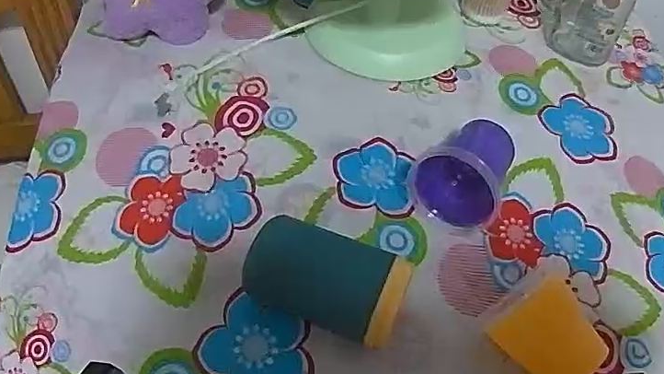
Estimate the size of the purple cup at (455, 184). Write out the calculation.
Physical span ~ 9.1 cm
Endpoints: (443, 223), (477, 119)
Span in pixels = sqrt((477 - 443)**2 + (223 - 119)**2) = 109 px
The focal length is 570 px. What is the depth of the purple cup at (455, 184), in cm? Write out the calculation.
Depth = focal length * physical span / span in pixels = 570 * 9.1 / 109 = 47.6 cm
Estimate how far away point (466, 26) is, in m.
0.62
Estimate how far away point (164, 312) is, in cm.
39.9
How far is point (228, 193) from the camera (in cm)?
46.3
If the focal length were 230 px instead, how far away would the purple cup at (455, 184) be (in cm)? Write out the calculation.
Depth = focal length * physical span / span in pixels = 230 * 9.1 / 109 = 19.2 cm
